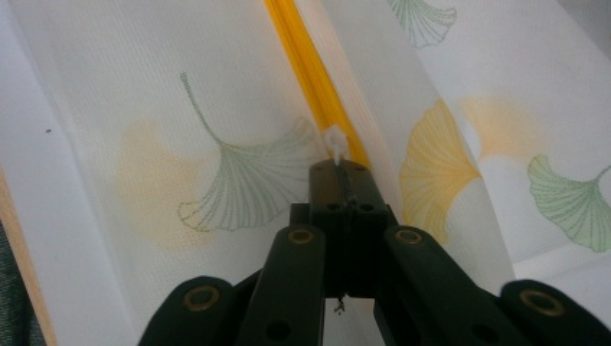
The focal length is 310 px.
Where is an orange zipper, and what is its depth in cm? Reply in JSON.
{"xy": [310, 65], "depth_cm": 13.6}
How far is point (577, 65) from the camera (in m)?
0.162
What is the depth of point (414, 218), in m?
0.130
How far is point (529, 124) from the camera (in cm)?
16.2
